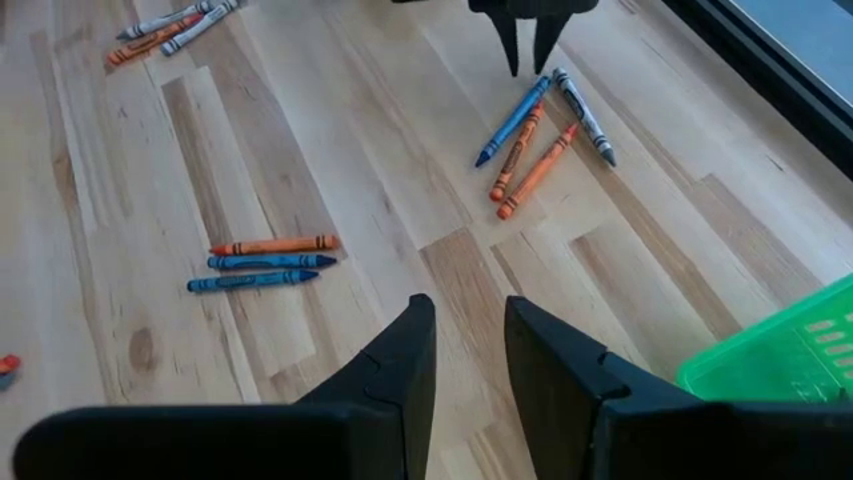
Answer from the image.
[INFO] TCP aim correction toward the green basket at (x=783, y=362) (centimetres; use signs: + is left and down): (-19.2, 9.8)
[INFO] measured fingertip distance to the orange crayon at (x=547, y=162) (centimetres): 21.9
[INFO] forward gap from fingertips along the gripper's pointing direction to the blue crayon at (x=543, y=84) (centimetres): 25.2
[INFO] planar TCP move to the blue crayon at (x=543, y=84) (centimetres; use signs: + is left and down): (-7.1, -5.1)
